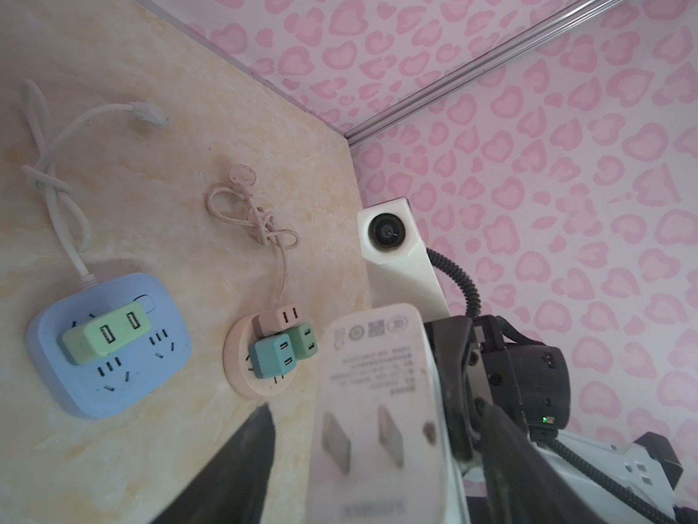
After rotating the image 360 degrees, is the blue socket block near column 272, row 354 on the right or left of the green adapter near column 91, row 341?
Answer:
right
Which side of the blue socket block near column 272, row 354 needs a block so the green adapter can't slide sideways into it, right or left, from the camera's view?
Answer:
left
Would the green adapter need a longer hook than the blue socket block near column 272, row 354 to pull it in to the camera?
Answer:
no
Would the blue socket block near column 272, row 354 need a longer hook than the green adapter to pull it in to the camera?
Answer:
yes
